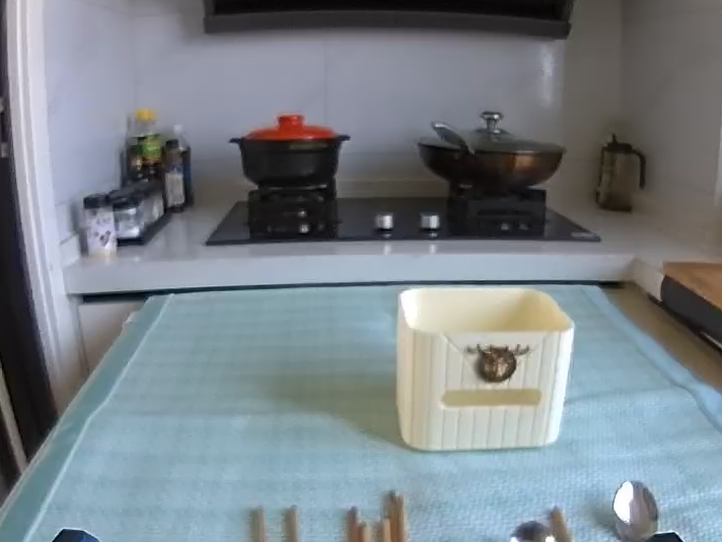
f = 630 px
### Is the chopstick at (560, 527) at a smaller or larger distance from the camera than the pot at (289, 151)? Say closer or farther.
Closer.

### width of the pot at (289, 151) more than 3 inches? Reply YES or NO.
YES.

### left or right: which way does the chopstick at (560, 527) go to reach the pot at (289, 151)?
Left.

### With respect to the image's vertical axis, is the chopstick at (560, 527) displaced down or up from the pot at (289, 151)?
Down.

